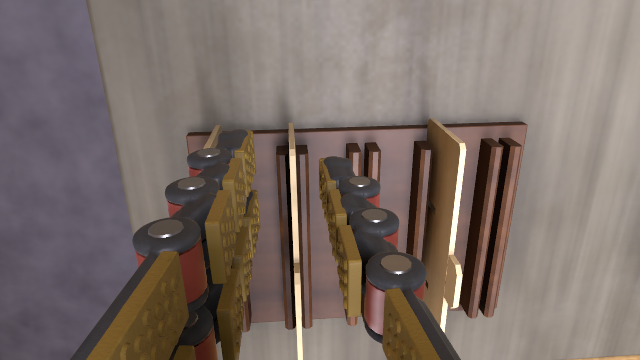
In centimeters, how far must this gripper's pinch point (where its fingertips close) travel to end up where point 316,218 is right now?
12.1

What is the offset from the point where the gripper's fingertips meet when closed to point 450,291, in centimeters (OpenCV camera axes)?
(8.3, 5.3, 7.2)

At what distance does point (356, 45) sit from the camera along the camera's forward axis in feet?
0.839

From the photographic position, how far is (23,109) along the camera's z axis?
1.009 m

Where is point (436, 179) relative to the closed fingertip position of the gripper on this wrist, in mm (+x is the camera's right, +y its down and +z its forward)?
(79, -8, 88)

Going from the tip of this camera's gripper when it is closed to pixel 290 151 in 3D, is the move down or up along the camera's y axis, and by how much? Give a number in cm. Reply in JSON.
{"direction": "up", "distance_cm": 2.1}

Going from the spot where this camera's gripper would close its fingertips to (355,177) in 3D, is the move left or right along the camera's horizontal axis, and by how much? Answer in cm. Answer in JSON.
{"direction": "right", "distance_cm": 2.5}

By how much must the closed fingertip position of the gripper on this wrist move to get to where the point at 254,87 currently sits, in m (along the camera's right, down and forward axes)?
(-0.026, -0.062, 0.092)

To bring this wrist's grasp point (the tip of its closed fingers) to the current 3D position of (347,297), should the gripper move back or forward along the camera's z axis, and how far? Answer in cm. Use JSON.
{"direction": "back", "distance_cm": 5.1}

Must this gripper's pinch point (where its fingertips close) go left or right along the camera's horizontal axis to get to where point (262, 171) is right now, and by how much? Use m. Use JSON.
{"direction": "left", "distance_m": 0.023}

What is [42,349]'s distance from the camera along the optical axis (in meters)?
1.266

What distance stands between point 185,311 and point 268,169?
177 mm

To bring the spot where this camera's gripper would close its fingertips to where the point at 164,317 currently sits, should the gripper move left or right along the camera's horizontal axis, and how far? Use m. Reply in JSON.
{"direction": "left", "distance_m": 0.019}

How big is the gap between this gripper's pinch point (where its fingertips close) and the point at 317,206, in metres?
0.117

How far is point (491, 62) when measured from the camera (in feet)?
0.870

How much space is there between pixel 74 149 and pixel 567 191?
3.490 feet

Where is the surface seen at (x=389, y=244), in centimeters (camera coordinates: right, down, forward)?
(2.0, 1.8, 12.6)

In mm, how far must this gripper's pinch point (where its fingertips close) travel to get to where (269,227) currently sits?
123

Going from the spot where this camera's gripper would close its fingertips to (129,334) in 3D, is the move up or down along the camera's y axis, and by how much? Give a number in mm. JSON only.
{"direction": "down", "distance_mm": 18}
